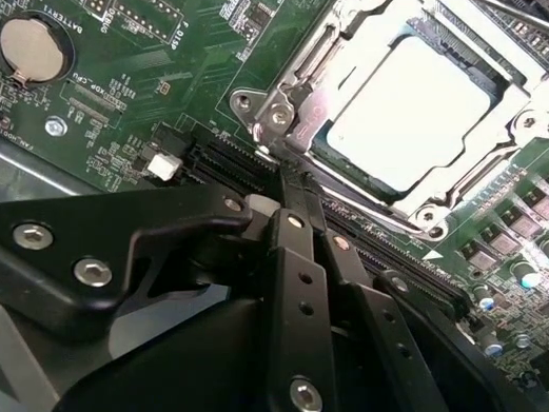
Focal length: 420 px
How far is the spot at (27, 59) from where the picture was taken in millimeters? 133
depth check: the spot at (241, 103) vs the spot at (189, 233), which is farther spot at (241, 103)
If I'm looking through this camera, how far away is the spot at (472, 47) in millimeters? 130
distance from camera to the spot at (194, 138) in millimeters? 142
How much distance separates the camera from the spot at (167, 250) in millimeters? 94
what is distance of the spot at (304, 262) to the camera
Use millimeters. 98
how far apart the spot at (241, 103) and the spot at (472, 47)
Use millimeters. 75
